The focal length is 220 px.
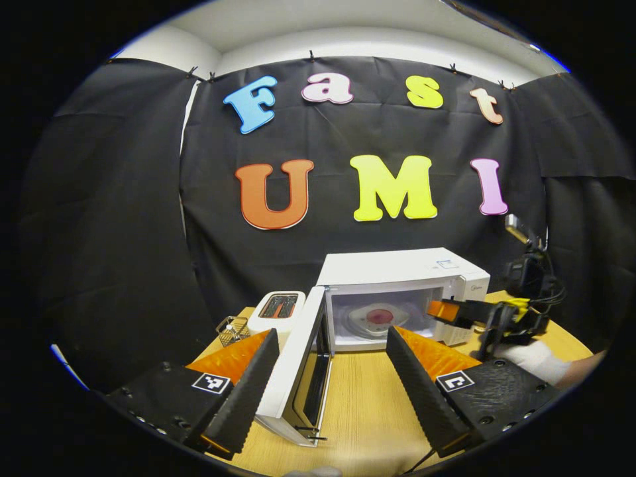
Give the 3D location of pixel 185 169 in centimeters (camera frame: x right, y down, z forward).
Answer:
(-55.4, -32.0, 71.2)

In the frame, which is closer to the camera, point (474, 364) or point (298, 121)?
point (474, 364)

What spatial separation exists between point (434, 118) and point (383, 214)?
55.7 cm

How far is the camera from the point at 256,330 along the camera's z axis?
387 millimetres

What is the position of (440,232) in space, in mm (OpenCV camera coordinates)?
(480, -27, 731)

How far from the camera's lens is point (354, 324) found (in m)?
0.540

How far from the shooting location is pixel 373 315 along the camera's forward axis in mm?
562

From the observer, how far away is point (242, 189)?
758 millimetres

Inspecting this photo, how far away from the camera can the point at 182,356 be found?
62.0 cm

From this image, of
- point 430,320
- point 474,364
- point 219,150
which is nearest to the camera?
point 474,364

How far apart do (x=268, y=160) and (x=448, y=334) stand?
873 mm

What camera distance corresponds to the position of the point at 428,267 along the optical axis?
444 millimetres

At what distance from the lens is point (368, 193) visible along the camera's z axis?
753 millimetres

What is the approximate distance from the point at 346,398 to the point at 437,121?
43.81 inches

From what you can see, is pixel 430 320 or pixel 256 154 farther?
pixel 256 154

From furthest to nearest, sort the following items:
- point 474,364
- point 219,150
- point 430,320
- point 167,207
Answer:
point 219,150
point 167,207
point 430,320
point 474,364

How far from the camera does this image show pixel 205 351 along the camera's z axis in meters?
0.476

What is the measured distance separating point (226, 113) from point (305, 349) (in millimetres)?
998

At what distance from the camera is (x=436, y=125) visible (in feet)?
2.233

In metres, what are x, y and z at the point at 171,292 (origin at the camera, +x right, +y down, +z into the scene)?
(-0.569, 0.229, 0.651)

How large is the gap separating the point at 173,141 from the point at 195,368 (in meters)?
0.922

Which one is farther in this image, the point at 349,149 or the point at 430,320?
the point at 349,149

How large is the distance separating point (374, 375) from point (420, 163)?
822 millimetres
